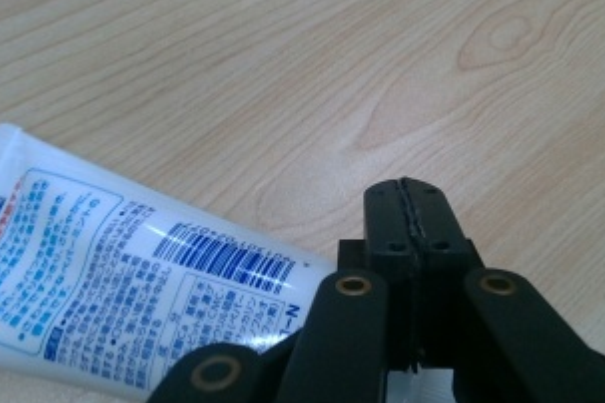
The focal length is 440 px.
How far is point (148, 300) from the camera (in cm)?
11.1
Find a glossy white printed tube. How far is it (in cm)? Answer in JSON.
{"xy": [92, 276], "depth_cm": 11.2}
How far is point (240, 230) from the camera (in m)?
0.128
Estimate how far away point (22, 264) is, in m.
0.112
